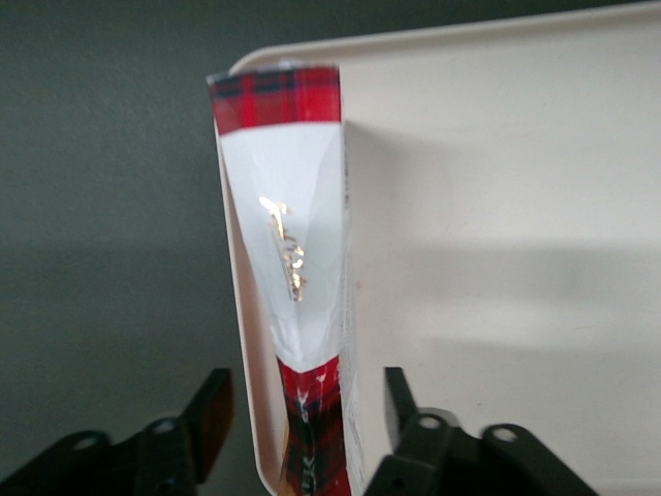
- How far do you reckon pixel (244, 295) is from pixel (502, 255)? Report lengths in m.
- 0.148 m.
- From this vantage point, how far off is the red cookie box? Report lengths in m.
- 0.126 m.
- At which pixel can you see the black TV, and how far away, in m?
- I can't tell, because I don't see any black TV.
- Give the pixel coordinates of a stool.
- I can't answer that: there isn't a stool in the photo.
